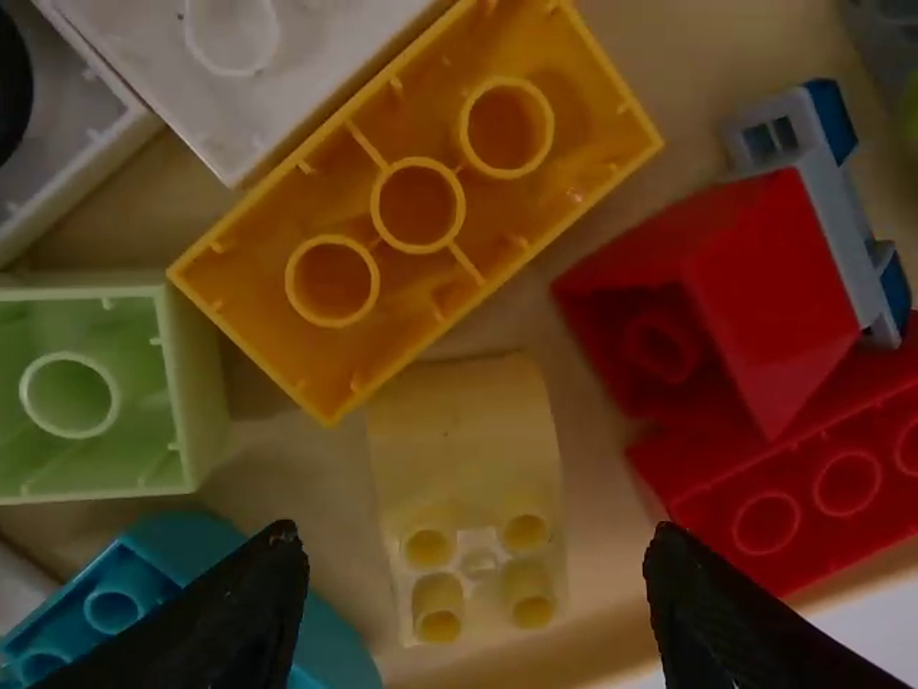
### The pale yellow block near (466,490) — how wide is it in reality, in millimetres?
32

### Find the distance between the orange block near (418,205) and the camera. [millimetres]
84

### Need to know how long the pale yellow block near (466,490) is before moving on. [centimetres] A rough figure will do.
5

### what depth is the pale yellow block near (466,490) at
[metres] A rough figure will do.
0.10

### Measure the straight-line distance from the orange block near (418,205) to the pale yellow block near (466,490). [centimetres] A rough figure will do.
5

